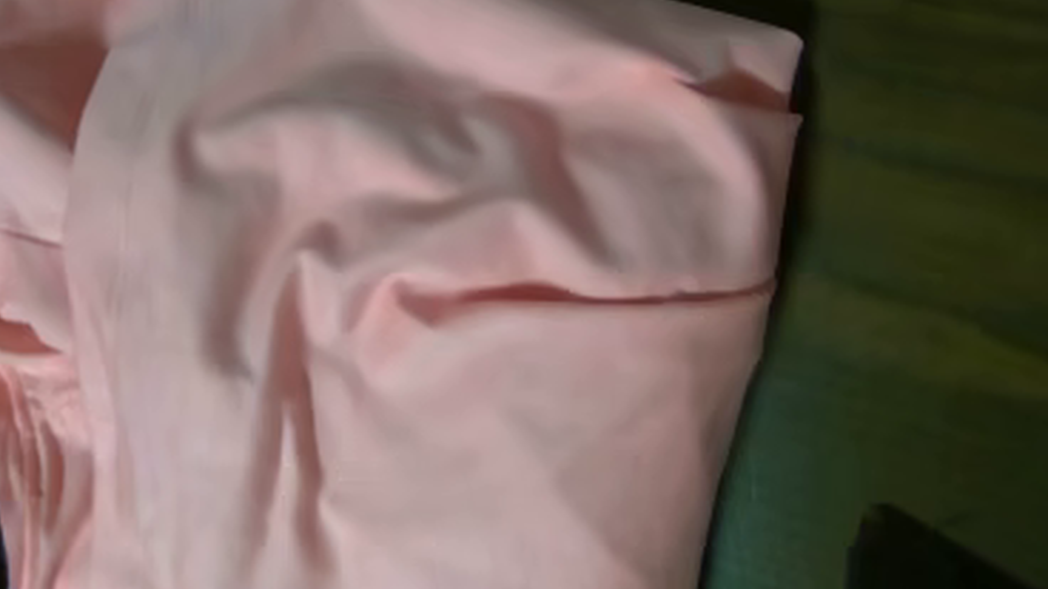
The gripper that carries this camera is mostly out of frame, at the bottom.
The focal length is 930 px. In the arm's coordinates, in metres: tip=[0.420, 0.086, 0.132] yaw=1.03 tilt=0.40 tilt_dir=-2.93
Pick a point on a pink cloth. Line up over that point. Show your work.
Pink cloth: at (200, 223)
Going straight down, the gripper lands at: (569, 330)
Error right in the image ≈ -0.085 m
Error up in the image ≈ 0.020 m
Image right, in the arm's axes = (cos(yaw), sin(yaw)) = (cos(1.03), sin(1.03)) = (0.515, 0.857)
Image up, in the arm's axes = (-sin(yaw), cos(yaw)) = (-0.857, 0.515)
Move = error right × image right + error up × image up = -0.085 × (0.515, 0.857) + 0.020 × (-0.857, 0.515) = (-0.061, -0.063) m
Goal = tip + move = (0.420, 0.086) + (-0.061, -0.063) = (0.359, 0.023) m
Length of the move = √((-0.061)² + (-0.063)²) = 0.088 m
Lined up to begin with (within 0.02 m)? 0.088 ≥ 0.02, so no
